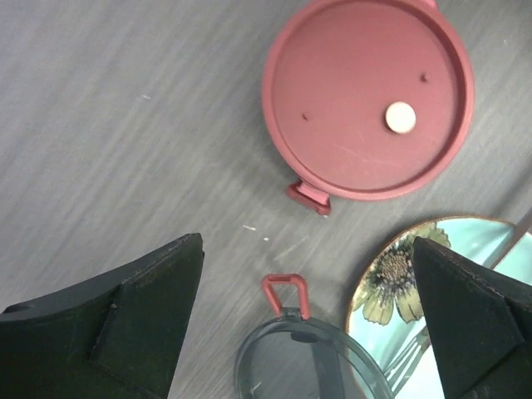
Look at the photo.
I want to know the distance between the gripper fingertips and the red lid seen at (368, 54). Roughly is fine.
approximately 163 millimetres
